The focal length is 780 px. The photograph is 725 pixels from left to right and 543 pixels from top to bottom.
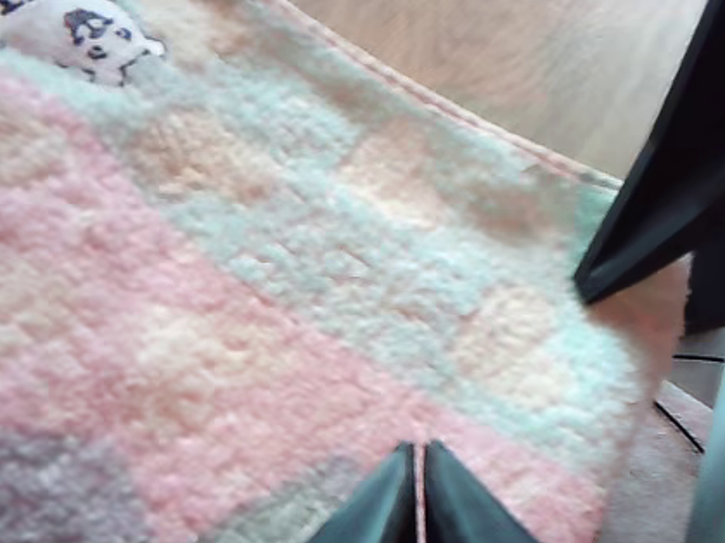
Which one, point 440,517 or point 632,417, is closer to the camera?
point 440,517

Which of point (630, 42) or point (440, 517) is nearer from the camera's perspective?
point (440, 517)

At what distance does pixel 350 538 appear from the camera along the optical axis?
9.6 cm

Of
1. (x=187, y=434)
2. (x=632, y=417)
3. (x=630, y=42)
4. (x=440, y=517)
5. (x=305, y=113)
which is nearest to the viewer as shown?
(x=440, y=517)

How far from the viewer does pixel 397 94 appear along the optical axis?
0.740 ft

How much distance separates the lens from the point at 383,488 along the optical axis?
0.11m

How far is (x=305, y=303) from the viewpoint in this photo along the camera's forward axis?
0.607 ft

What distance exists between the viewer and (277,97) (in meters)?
0.21

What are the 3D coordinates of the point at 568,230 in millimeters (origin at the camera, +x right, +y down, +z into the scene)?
(56, -11, 211)

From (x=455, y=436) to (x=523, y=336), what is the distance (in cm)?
3.4

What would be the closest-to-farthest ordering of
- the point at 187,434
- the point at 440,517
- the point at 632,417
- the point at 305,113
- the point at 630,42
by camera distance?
1. the point at 440,517
2. the point at 187,434
3. the point at 632,417
4. the point at 305,113
5. the point at 630,42

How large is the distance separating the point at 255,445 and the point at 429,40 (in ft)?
0.50

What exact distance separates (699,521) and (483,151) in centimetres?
11.4

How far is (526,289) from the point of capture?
0.656ft

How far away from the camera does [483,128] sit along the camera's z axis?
0.22m

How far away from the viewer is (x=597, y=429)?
17.9 centimetres

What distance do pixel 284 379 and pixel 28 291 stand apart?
0.05 m

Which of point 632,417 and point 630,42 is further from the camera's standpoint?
point 630,42

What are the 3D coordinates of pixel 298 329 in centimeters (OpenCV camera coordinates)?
(-1.5, 1.3, 18.0)

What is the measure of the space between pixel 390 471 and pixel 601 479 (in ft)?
0.25

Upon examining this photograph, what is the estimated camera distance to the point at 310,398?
0.560 feet

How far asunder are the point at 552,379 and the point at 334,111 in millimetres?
94

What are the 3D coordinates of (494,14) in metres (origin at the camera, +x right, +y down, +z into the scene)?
(0.046, -0.089, 0.273)
